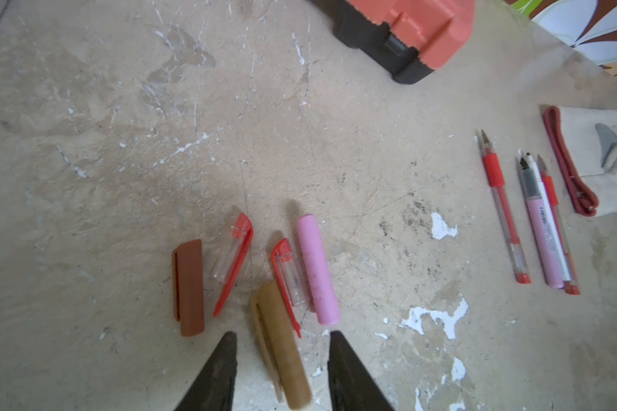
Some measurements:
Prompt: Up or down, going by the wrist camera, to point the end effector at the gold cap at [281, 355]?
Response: down

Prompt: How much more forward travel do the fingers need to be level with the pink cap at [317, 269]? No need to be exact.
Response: 4 centimeters

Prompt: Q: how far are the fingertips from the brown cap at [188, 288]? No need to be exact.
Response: 5 centimeters

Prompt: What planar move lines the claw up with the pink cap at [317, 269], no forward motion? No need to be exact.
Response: right: 2 centimeters, up: 0 centimeters

